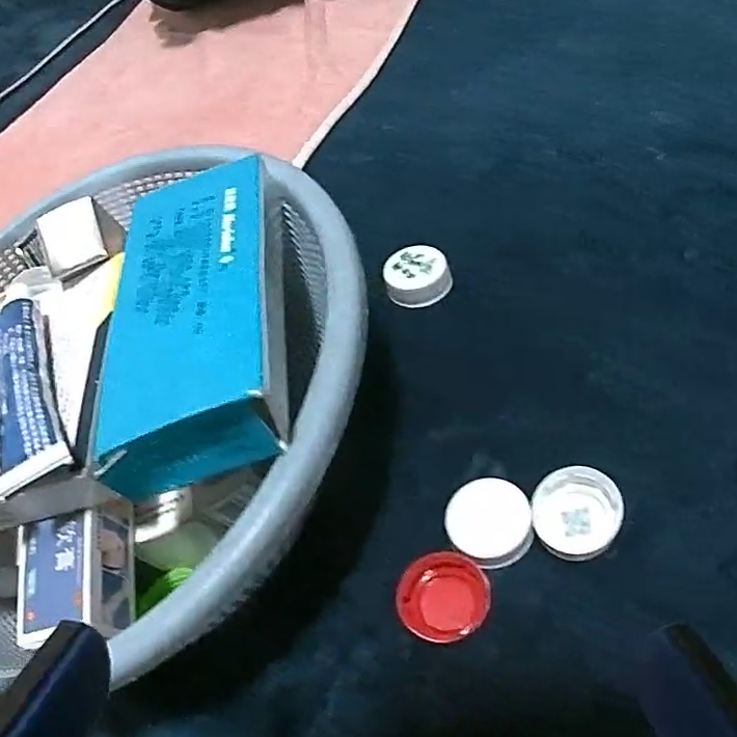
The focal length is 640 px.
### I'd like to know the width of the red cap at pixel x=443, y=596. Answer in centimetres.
3.2

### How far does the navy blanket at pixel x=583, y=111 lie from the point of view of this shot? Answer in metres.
0.322

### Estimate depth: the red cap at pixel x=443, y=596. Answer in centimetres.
21.3

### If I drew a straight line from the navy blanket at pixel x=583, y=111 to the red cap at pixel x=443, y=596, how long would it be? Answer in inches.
11.6

